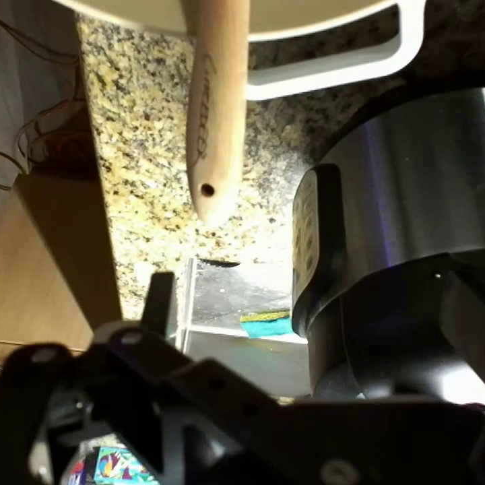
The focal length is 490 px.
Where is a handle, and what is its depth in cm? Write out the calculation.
Position in the image: (216, 89)
Edge pixels: (188, 110), (245, 113)
Apparent size = √((245 − 188)² + (113 − 110)²) = 57 px
Physical size ≈ 2.1 cm
Depth = focal length × physical size / apparent size = 490 × 2.1 / 57 = 18.1 cm
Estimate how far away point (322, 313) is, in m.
0.339
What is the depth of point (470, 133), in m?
0.334
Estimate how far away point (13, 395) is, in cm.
9.5
